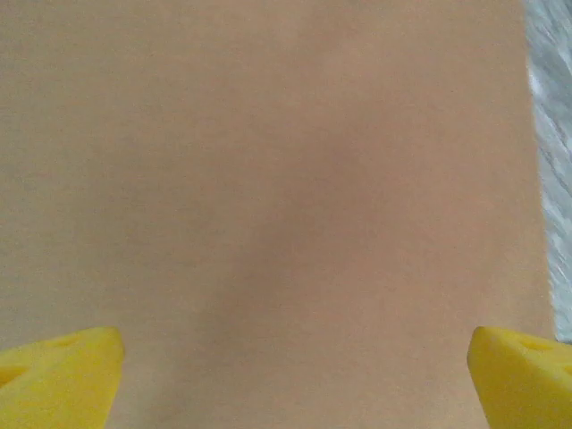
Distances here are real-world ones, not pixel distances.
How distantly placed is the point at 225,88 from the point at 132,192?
0.059 meters

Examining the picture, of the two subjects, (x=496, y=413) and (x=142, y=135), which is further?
(x=142, y=135)

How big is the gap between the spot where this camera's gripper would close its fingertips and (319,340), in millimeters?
68

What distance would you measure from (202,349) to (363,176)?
0.106 metres

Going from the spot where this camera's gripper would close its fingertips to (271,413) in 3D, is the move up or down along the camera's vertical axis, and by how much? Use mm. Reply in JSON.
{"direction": "down", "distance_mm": 49}

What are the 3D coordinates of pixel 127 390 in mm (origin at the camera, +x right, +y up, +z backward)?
(-62, -66, -131)

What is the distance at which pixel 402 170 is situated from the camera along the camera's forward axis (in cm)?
17.7

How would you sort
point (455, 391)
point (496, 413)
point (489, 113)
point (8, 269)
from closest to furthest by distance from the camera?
point (496, 413) < point (8, 269) < point (455, 391) < point (489, 113)

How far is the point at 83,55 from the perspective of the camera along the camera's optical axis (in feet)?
0.444

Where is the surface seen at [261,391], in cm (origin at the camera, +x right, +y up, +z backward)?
(-1.2, -7.5, -14.7)

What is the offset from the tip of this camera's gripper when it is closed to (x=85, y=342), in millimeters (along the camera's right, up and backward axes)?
(-48, 6, 14)

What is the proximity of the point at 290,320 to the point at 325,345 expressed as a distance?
21 millimetres

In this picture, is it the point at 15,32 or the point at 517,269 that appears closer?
the point at 15,32

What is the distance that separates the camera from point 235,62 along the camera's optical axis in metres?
0.154

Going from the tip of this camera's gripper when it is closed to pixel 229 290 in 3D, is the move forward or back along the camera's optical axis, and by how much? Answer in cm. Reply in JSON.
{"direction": "forward", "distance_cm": 5.3}

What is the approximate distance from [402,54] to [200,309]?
160mm

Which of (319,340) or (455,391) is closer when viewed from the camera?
(319,340)

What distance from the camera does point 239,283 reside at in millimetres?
147

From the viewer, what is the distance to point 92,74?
136 millimetres

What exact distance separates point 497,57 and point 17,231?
9.99 inches

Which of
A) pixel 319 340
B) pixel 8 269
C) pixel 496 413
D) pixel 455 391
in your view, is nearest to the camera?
pixel 496 413

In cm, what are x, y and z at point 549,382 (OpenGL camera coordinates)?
(4.8, -3.1, -6.5)

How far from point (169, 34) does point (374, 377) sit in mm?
178

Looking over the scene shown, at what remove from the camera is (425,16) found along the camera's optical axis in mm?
190

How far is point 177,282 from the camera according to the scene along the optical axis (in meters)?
0.140

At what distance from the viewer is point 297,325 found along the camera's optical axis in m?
0.153

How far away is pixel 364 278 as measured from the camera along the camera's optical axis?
0.166 meters
